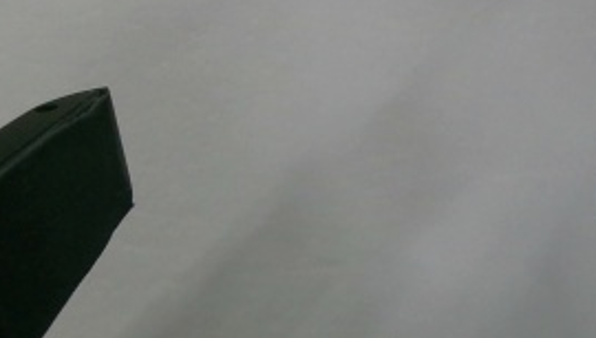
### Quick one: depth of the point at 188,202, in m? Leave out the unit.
0.151

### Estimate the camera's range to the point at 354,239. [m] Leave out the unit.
0.148

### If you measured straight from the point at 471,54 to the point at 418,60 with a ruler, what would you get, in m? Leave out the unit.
0.020

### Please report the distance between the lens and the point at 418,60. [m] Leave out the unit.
0.168

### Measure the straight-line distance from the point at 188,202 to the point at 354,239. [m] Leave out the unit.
0.052

